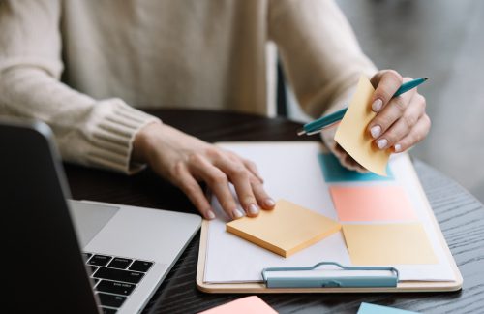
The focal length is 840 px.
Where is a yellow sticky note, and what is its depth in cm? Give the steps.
Location: (284, 228)
Endpoints: (226, 230), (340, 227)
Apparent size = sqrt((340 - 226)^2 + (230 - 227)^2) = 114 px
Actual size: about 10.4 cm
Distance from the camera = focal length * actual size / apparent size = 840 * 10.4 / 114 = 76.6 cm
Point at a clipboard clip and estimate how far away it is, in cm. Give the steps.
Location: (330, 276)
Endpoints: (262, 276), (398, 276)
Apparent size = 398 - 262 = 136 px
Actual size: about 11.3 cm
Distance from the camera = focal length * actual size / apparent size = 840 * 11.3 / 136 = 69.8 cm
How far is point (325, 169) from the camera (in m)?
0.904
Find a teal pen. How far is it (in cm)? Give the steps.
Location: (341, 113)
Endpoints: (297, 134), (428, 78)
Apparent size = sqrt((428 - 297)^2 + (134 - 78)^2) = 142 px
Actual size: about 14.0 cm
Distance from the camera = focal length * actual size / apparent size = 840 * 14.0 / 142 = 82.8 cm
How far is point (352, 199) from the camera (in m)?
0.833
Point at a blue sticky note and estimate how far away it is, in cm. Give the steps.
Location: (346, 173)
Endpoints: (319, 164), (392, 179)
Apparent size = sqrt((392 - 319)^2 + (179 - 164)^2) = 75 px
Actual size: about 7.9 cm
Distance from the camera = focal length * actual size / apparent size = 840 * 7.9 / 75 = 88.5 cm
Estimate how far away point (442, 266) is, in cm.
72.3
